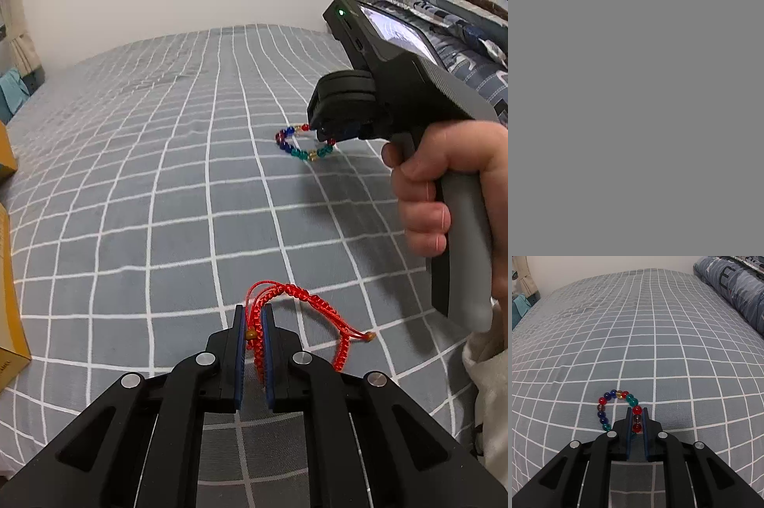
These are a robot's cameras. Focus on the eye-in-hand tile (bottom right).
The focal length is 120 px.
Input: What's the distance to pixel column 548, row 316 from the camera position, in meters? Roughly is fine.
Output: 0.41 m
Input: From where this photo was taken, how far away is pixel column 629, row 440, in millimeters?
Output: 70 mm
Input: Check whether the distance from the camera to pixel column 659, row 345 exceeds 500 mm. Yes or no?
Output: No
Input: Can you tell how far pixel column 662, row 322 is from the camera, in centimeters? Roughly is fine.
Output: 26 cm
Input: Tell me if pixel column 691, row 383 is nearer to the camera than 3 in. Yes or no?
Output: No
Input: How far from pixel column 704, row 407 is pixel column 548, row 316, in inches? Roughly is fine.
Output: 28 in
